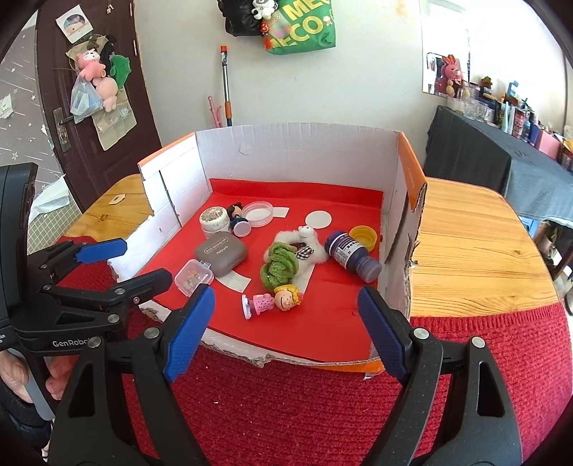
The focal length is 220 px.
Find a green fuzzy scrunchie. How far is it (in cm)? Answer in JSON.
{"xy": [281, 267], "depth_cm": 18.4}
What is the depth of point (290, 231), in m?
0.26
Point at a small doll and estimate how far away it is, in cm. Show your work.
Position in the image: (287, 296)
Edges: (243, 307), (303, 293)
Span in pixels = sqrt((303 - 243)**2 + (307 - 293)**2) = 62 px
Physical span ~ 4.9 cm
Distance = focal length * physical span / span in pixels = 220 * 4.9 / 62 = 17.4 cm
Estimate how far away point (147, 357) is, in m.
0.05
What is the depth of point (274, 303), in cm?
17.5
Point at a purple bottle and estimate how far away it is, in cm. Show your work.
Position in the image: (343, 248)
Edges: (344, 267), (362, 245)
Span in pixels = sqrt((362 - 344)**2 + (267 - 245)**2) = 28 px
Physical span ~ 2.6 cm
Distance = focal length * physical span / span in pixels = 220 * 2.6 / 28 = 20.4 cm
